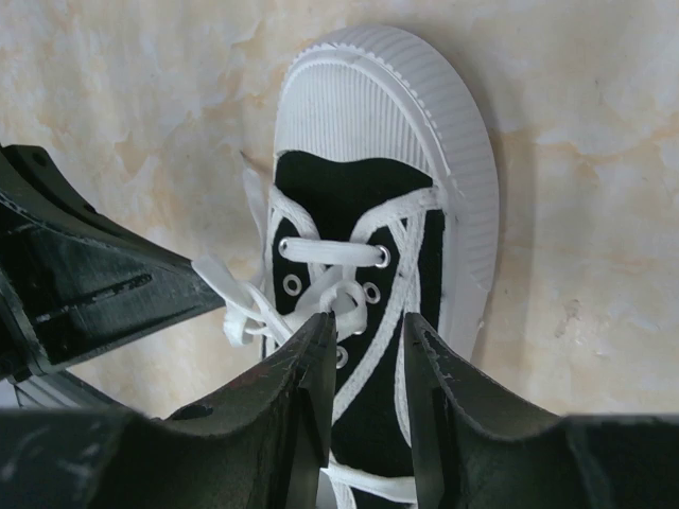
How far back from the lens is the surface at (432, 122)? roughly 15.6 cm
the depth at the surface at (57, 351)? roughly 21.1 cm
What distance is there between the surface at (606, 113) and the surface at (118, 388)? roughly 47.4 cm
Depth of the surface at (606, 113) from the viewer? roughly 15.0 cm
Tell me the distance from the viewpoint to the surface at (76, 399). roughly 54.5 cm
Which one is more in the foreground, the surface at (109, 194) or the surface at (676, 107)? the surface at (676, 107)
